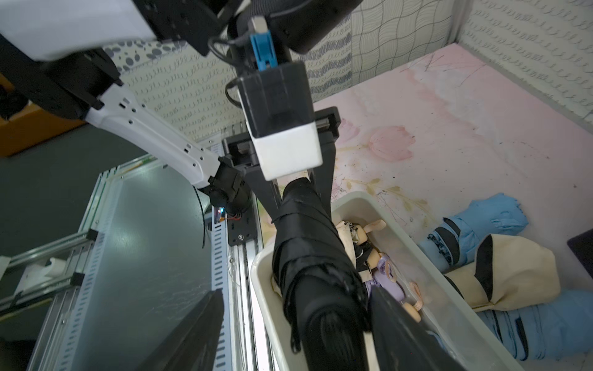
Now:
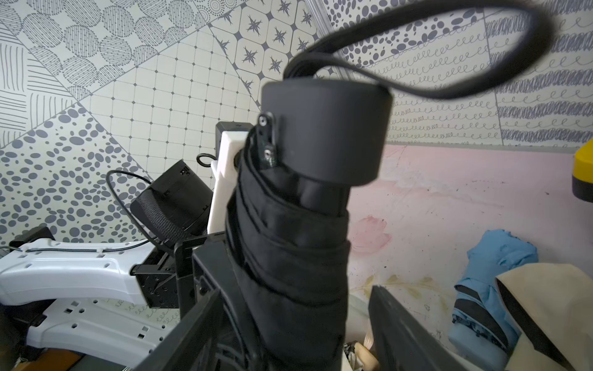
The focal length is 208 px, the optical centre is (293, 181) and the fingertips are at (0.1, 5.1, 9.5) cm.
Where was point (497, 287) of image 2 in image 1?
[483, 238]
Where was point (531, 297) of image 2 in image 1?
[503, 256]
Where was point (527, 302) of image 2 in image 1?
[497, 257]
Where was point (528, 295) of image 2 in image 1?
[503, 254]
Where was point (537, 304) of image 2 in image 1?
[504, 260]
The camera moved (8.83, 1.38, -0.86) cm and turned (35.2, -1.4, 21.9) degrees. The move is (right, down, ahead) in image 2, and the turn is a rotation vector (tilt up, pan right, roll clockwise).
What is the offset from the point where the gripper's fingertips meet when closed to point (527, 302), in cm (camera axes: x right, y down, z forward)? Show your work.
Same point in image 1: (497, 257)
Lens distortion: small, but non-square pixels can throw off triangulation
Depth: about 20.2 cm
Right of the camera: about 22.8 cm
Down from the camera: about 11.1 cm
From the fingertips = (right, down, depth) - fingertips = (22.8, 11.1, 20.2) - (0.1, 5.1, 9.5) = (22.7, 6.0, 10.7) cm
Between the fingers? no
